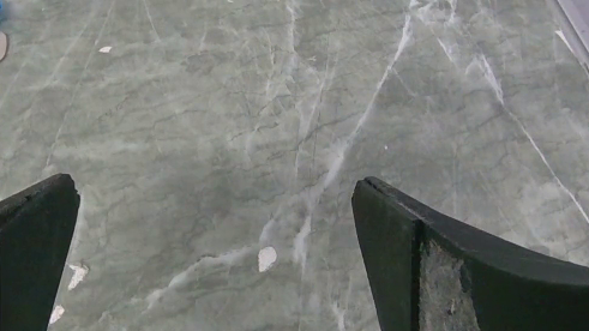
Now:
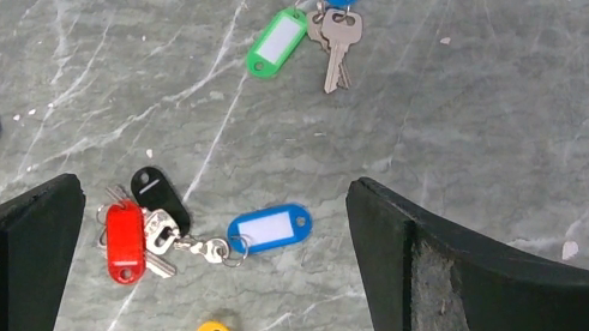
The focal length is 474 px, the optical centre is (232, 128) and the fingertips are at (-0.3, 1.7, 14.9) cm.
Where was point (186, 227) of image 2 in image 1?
out of view
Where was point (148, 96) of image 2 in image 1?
out of view
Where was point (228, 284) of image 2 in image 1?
out of view
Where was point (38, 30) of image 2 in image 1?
out of view
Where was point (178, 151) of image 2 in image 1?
out of view
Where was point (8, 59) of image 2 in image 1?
out of view
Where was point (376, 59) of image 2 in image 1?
[23, 76]
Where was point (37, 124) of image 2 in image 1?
out of view
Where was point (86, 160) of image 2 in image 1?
out of view
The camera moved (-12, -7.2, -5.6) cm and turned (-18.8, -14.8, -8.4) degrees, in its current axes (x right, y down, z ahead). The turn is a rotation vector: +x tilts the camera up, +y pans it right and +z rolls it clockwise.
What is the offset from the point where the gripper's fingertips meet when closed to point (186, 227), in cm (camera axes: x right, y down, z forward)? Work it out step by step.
Match in image 1: out of view, so can't triangulate
Depth by eye ≈ 27.8 cm
Right of the camera = (x - centre x) × depth / focal length = (186 - 232) × 27.8 / 474 = -2.7 cm
Down from the camera = (y - centre y) × depth / focal length = (227 - 128) × 27.8 / 474 = 5.8 cm
From the fingertips = (right, down, depth) - fingertips = (-2.7, 5.8, 27.8) - (-0.3, 1.7, 14.9) = (-2.4, 4.1, 12.9) cm
Would closing now pinch that exact spot? no
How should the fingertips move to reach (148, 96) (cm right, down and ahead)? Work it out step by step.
Match in image 1: out of view, so can't triangulate
Depth by eye ≈ 29.8 cm
Right of the camera = (x - centre x) × depth / focal length = (148 - 232) × 29.8 / 474 = -5.3 cm
Down from the camera = (y - centre y) × depth / focal length = (96 - 128) × 29.8 / 474 = -2.0 cm
From the fingertips = (right, down, depth) - fingertips = (-5.3, -2.0, 29.8) - (-0.3, 1.7, 14.9) = (-5.0, -3.7, 14.9) cm
Would closing now pinch that exact spot? no
